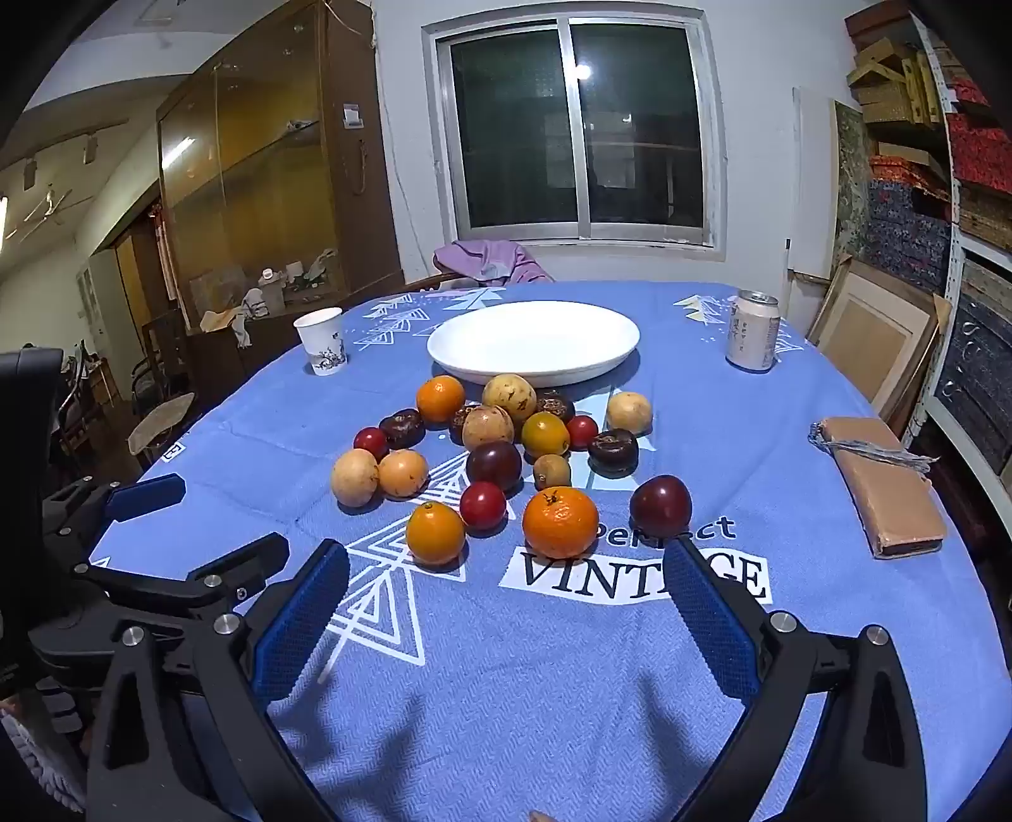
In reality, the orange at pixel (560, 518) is 2 inches wide.
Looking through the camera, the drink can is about 15 inches away.
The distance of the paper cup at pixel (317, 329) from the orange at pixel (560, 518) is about 17 inches.
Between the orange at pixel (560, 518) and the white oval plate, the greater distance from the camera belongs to the white oval plate.
